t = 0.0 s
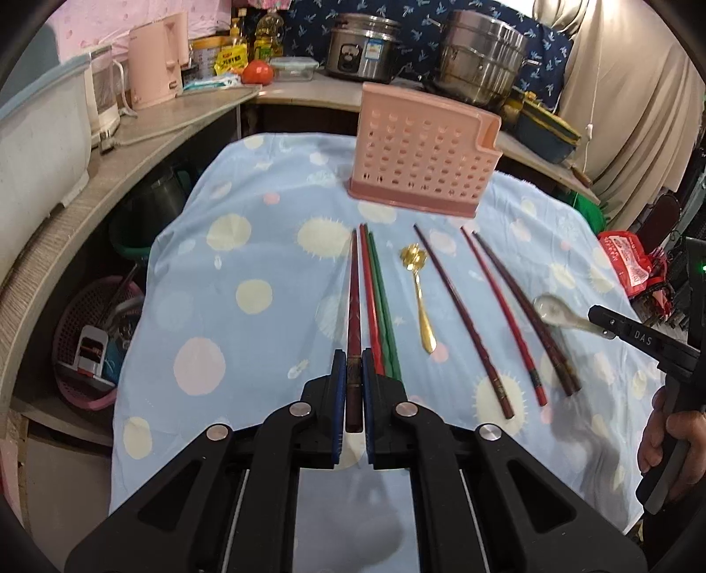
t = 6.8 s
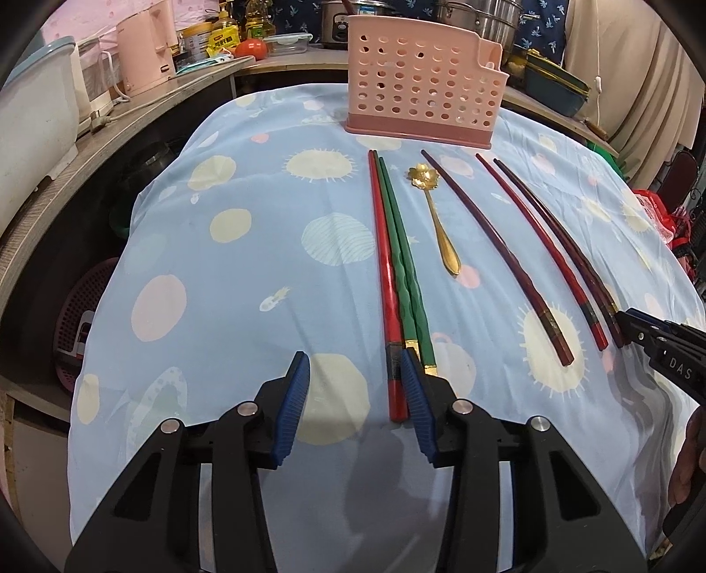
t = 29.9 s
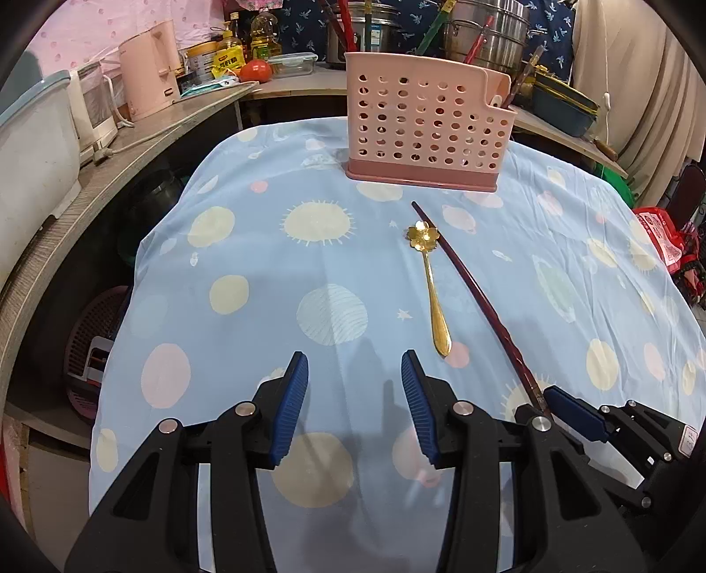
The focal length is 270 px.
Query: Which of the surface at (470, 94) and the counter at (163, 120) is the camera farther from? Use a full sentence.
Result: For the surface at (470, 94) versus the counter at (163, 120), the deeper object is the counter at (163, 120).
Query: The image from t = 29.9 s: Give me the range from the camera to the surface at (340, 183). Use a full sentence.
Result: The camera sees the surface at (340, 183) at a depth of 10.9 inches.
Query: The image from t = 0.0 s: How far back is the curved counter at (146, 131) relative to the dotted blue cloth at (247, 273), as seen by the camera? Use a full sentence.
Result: From the viewpoint, the curved counter at (146, 131) is farther than the dotted blue cloth at (247, 273) by approximately 2.7 inches.
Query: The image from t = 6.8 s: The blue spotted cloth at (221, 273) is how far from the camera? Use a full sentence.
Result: The blue spotted cloth at (221, 273) lies at roughly 6.1 inches from the camera.
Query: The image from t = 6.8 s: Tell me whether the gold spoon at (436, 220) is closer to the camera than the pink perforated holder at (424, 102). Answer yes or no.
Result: Yes
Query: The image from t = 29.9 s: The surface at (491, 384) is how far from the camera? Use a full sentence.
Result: The photo places the surface at (491, 384) at a depth of 5.9 inches.
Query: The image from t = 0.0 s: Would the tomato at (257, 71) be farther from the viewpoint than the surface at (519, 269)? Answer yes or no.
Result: Yes
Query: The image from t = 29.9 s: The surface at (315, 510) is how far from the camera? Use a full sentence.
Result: Along the camera's viewing axis, the surface at (315, 510) is 4.2 inches out.
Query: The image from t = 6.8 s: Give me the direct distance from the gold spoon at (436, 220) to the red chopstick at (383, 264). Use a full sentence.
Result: The estimated distance from the red chopstick at (383, 264) to the gold spoon at (436, 220) is 2.5 inches.
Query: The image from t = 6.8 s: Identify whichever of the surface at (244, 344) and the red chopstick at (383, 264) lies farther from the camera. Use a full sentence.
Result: Of the surface at (244, 344) and the red chopstick at (383, 264), the more distant from the viewpoint is the red chopstick at (383, 264).
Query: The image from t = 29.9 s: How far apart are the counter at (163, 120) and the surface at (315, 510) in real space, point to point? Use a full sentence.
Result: The real-world distance between the counter at (163, 120) and the surface at (315, 510) is approximately 23.7 inches.
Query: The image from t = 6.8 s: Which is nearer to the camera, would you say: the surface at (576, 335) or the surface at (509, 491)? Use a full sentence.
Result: Comparing the surface at (576, 335) with the surface at (509, 491), the nearer to the camera is the surface at (509, 491).
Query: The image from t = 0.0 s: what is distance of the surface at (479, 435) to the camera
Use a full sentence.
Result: The surface at (479, 435) appears at a camera distance of 2.3 inches.
